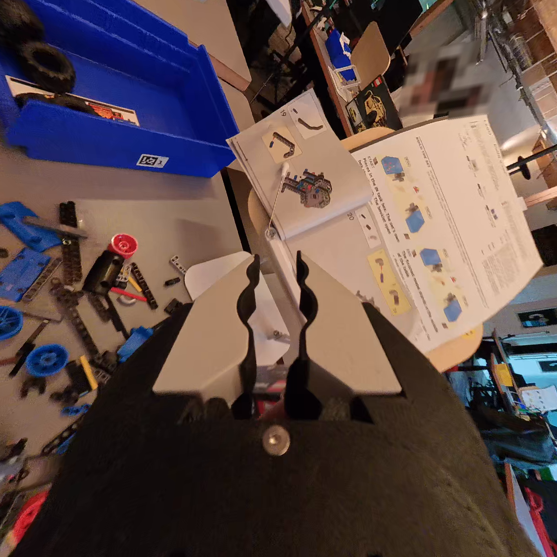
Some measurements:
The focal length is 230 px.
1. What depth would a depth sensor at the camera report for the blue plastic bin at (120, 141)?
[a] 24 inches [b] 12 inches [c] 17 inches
b
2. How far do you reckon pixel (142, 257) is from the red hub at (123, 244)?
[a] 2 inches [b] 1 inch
b
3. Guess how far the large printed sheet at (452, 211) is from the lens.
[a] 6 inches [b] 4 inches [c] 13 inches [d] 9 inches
c
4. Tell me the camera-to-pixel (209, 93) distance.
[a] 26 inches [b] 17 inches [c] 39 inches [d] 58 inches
b
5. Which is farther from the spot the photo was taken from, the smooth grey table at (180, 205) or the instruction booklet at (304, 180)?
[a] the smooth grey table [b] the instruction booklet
a
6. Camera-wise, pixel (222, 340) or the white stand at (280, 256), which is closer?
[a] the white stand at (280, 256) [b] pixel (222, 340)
b
